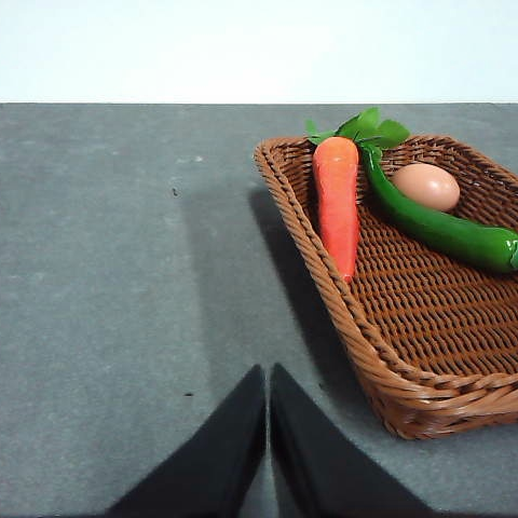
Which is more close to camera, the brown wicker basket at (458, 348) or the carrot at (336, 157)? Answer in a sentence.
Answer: Of the brown wicker basket at (458, 348) and the carrot at (336, 157), the one in front from the camera's view is the brown wicker basket.
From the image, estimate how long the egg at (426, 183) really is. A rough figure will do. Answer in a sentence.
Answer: The longest side of the egg at (426, 183) is approximately 6 centimeters.
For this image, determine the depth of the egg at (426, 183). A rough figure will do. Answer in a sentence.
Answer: The egg at (426, 183) lies at roughly 41 centimeters from the camera.
